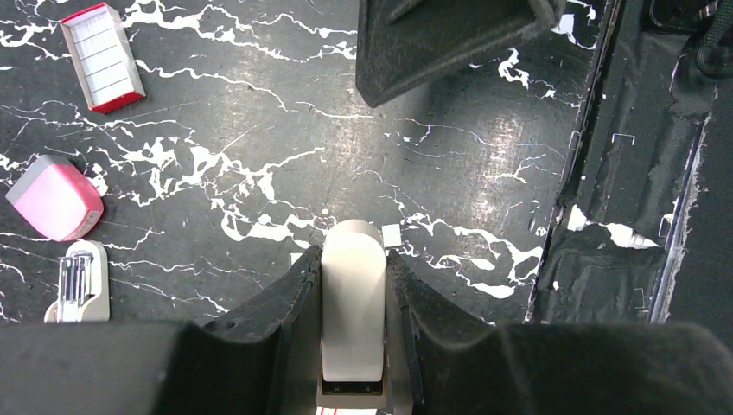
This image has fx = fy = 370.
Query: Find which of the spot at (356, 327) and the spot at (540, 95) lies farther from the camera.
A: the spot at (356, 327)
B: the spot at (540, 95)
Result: B
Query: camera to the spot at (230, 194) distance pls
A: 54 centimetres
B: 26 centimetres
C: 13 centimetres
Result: B
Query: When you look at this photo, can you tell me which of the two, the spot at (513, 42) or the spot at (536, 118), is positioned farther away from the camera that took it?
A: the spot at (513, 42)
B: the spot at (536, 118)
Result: B
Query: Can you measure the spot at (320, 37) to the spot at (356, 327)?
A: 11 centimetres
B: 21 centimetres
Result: B
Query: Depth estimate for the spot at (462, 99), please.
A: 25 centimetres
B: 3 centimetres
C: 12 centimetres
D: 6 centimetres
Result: A
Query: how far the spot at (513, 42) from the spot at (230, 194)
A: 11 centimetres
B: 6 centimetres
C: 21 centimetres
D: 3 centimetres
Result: C
